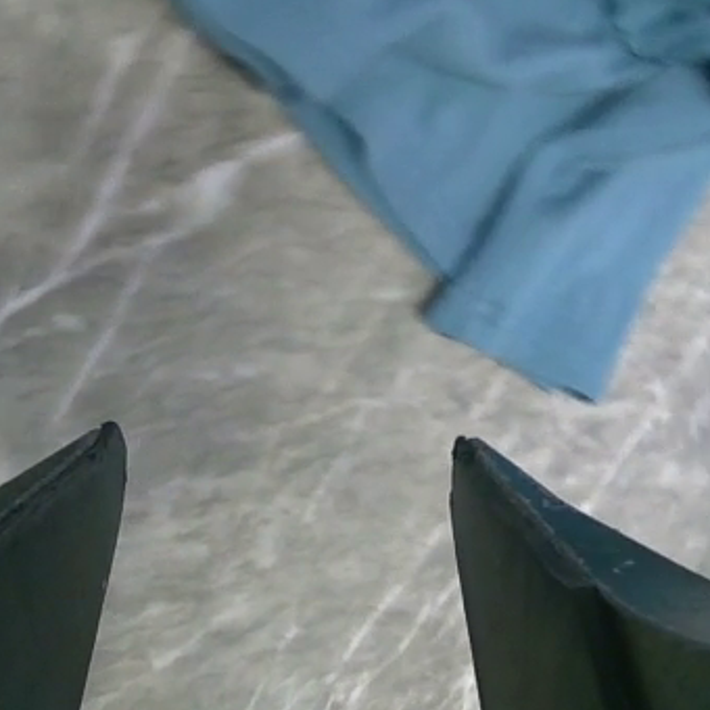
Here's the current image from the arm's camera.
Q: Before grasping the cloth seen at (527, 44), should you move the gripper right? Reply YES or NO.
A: YES.
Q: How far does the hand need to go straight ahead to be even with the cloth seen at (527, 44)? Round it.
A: 0.16 m.
